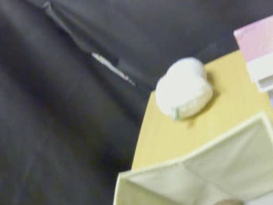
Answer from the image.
The camera's distance to the point at [43, 88] comes out to 67.2 centimeters.
The camera's distance to the point at [48, 40] comes out to 74.3 centimeters.
The camera's distance to the point at [172, 47] comes out to 83.3 centimeters.
The camera's distance to the point at [90, 40] comes out to 84.7 centimeters.
The camera's distance to the point at [224, 94] comes out to 53.1 centimeters.
The camera's distance to the point at [46, 135] comes out to 60.5 centimeters.
